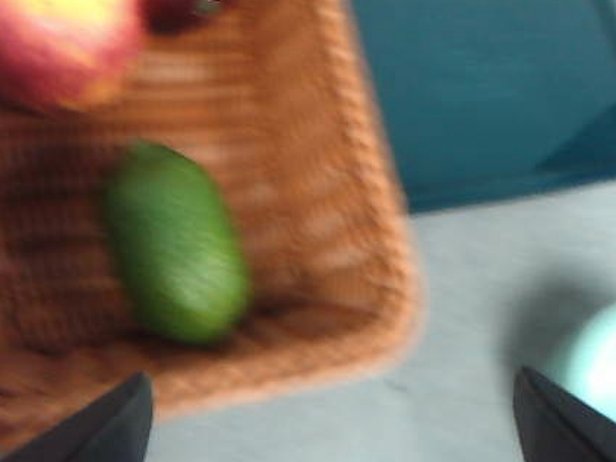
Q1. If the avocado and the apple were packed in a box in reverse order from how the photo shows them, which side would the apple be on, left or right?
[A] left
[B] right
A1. B

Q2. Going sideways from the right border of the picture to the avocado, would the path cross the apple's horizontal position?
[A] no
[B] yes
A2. A

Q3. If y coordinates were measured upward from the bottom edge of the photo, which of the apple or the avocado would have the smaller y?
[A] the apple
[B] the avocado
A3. B

